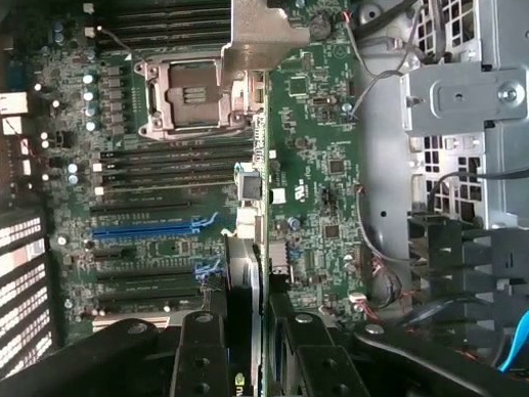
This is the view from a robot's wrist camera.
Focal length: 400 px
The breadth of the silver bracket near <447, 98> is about 49 mm.
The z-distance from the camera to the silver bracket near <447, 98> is 281 mm.
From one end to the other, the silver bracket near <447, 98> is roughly 89 mm.
